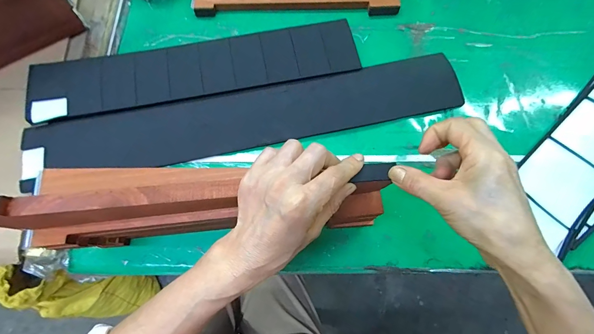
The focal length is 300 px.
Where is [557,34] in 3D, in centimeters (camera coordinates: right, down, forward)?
(43.7, -22.4, 50.1)

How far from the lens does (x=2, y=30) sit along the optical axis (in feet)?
1.432

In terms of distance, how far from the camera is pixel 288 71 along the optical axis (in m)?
0.468

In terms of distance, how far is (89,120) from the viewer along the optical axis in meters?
0.432

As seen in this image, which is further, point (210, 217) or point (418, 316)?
point (418, 316)

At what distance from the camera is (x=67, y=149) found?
415 millimetres

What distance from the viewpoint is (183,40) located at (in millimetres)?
504

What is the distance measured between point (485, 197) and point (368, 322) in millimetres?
919

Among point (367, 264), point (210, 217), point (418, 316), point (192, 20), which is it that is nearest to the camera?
point (210, 217)

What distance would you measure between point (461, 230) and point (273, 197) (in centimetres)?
13.4

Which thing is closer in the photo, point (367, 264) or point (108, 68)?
point (367, 264)

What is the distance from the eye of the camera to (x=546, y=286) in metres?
0.179

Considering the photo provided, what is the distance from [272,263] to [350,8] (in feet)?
1.528

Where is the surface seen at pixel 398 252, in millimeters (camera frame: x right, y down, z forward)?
(133, 112, 391)

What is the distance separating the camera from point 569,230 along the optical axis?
0.385 meters

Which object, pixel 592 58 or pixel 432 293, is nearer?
pixel 592 58

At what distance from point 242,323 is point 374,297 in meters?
0.624

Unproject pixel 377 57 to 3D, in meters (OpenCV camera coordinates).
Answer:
(0.128, -0.175, 0.477)

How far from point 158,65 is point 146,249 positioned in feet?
0.911

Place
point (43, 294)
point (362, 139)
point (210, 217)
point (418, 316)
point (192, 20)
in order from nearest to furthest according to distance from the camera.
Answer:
point (210, 217) → point (362, 139) → point (192, 20) → point (43, 294) → point (418, 316)

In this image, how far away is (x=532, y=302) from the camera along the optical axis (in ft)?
0.634

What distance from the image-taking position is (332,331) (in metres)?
0.971

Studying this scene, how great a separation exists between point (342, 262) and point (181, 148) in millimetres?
278
